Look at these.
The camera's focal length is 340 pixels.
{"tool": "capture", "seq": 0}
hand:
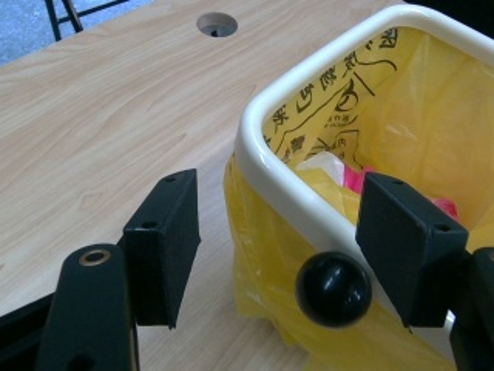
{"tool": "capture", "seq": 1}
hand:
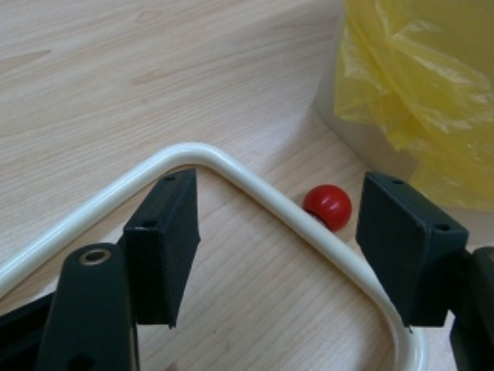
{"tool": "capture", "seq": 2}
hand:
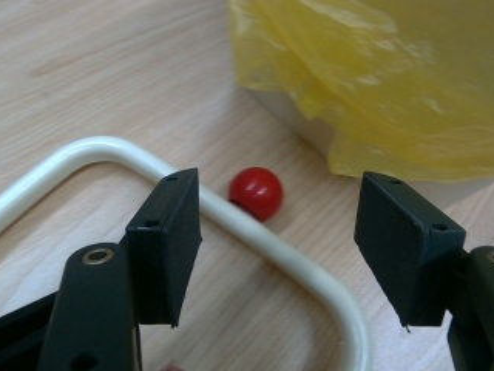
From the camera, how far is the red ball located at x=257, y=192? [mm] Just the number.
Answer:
143
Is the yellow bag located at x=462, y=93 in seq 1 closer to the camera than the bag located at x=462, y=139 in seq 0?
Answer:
Yes
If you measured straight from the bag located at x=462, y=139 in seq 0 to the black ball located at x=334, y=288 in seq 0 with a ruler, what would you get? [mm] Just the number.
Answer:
180
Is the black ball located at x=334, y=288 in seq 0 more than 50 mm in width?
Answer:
No
